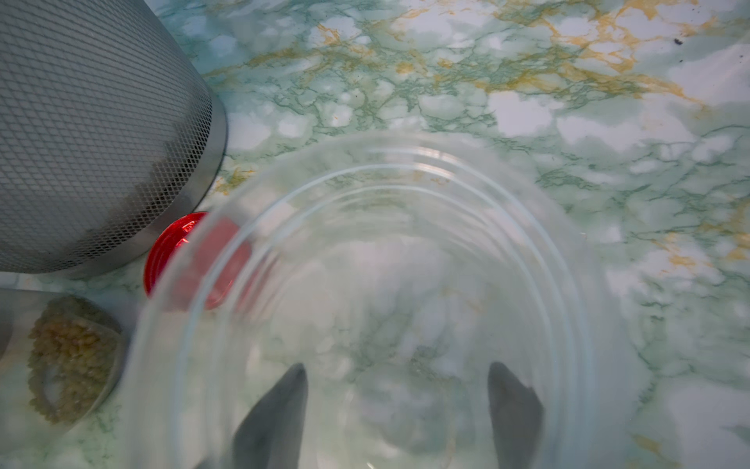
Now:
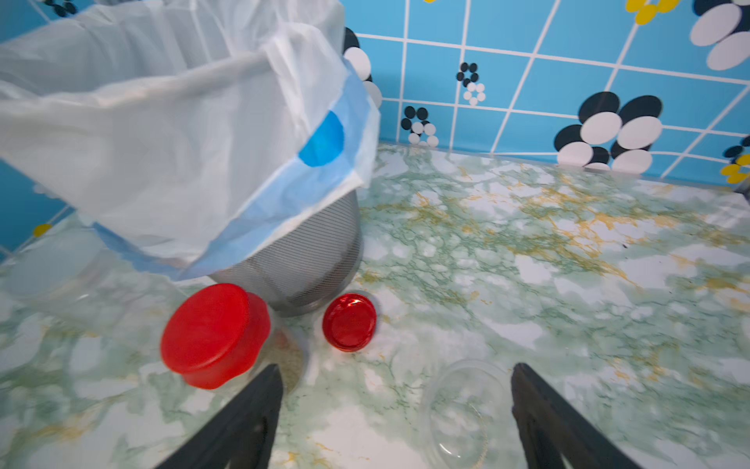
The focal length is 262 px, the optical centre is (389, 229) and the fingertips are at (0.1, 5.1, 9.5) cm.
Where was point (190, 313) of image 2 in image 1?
out of view
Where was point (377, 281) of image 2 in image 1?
[252, 184]
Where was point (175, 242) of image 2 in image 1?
out of view
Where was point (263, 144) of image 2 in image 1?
out of view
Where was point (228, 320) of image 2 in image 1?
out of view
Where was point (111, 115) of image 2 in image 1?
out of view
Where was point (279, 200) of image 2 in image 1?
out of view
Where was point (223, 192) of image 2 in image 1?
out of view
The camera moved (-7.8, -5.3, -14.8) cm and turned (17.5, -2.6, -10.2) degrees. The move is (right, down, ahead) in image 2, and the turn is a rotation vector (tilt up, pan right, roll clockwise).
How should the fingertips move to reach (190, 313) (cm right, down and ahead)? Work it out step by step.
Same point in image 1: out of view, so can't triangulate
Depth ≈ 20.4 cm
Right of the camera ≈ -15.6 cm
Down from the camera ≈ 6.1 cm
Offset = (right, down, depth) - fingertips = (-15.6, 6.1, 20.4) - (0.1, 5.1, 9.5) = (-15.7, 1.0, 10.9) cm
If I closed now, would that point be between the fingertips? no
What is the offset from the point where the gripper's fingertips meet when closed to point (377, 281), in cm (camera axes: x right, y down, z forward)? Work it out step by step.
Same point in image 1: (252, 184)
Lens distortion: small
With the camera's turn undone = (252, 184) rotated by (-17.5, 2.6, 10.2) degrees = (272, 243)
Disparity in x = 272 - 377 = -105 px
Pixels from centre = 272 - 389 = -117 px
Depth = (focal length × move right - pixels from centre × move ahead) / disparity = (262 × (-7.8) - (-117) × (-14.8)) / (-105) = (-2043.6 - 1731.6) / (-105) = -3775.2 / (-105) = 36.0 cm
Right of the camera ≈ -1.6 cm
Down from the camera ≈ 6.7 cm
Offset = (right, down, depth) - fingertips = (-1.6, 6.7, 36.0) - (0.1, 5.1, 9.5) = (-1.7, 1.6, 26.5) cm
If I closed now, would that point be between the fingertips? no
